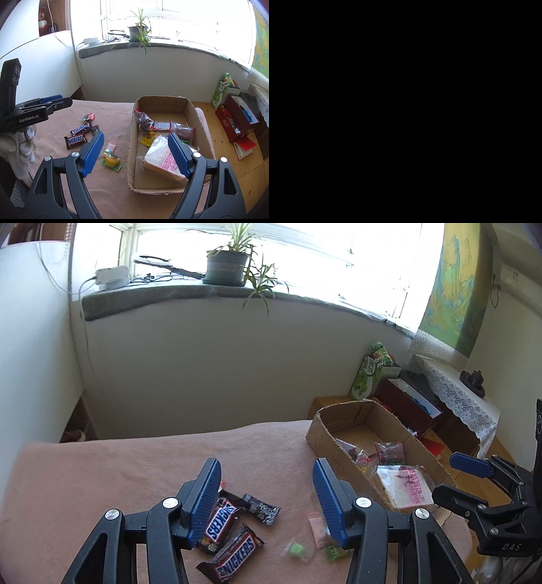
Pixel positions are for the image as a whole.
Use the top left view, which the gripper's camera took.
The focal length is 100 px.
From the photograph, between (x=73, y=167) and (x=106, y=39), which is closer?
(x=73, y=167)

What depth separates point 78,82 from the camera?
0.80 meters

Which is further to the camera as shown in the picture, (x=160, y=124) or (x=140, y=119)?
(x=160, y=124)

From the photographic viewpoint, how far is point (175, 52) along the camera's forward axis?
577 mm

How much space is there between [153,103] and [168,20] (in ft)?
4.25

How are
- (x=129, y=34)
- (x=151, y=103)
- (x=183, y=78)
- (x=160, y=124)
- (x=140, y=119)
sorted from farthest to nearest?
(x=183, y=78)
(x=129, y=34)
(x=151, y=103)
(x=160, y=124)
(x=140, y=119)

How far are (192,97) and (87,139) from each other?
80.5 centimetres

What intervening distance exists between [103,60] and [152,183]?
0.76 meters

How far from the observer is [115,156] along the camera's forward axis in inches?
8.87

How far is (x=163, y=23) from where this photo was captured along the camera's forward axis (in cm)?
97.0

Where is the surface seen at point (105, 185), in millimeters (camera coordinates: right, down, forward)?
(-67, 175, 174)

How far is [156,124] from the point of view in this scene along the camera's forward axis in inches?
11.65

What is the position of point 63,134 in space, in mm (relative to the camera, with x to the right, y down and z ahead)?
(-249, 99, 286)

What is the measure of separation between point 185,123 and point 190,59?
0.52 meters

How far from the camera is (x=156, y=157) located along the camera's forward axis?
188 millimetres

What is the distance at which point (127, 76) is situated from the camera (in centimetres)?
73.7

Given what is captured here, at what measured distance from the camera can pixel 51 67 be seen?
18.77 inches
